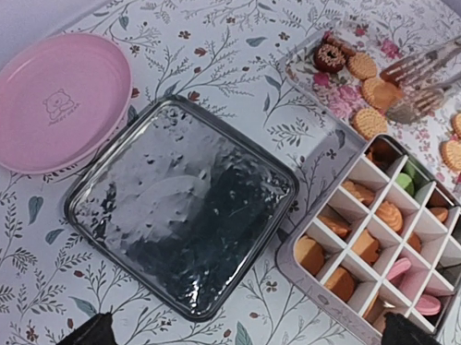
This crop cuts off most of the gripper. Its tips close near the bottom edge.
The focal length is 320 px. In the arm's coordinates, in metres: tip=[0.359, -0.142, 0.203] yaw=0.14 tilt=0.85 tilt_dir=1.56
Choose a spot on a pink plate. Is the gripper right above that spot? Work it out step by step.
Pink plate: at (58, 100)
Where the gripper would land: (213, 311)
Error right in the picture ≈ -0.198 m
Error up in the picture ≈ 0.220 m
Picture right, in the arm's axes = (cos(yaw), sin(yaw)) = (cos(0.14), sin(0.14)) = (0.990, 0.140)
Picture up, in the arm's axes = (-sin(yaw), cos(yaw)) = (-0.140, 0.990)
Move = error right × picture right + error up × picture up = -0.198 × (0.990, 0.140) + 0.220 × (-0.140, 0.990) = (-0.227, 0.190) m
Target = tip + move = (0.359, -0.142) + (-0.227, 0.190) = (0.132, 0.048) m
Distance to move = √((-0.227)² + 0.190²) = 0.296 m
Lined up (within 0.02 m)? 0.296 ≥ 0.02, so no
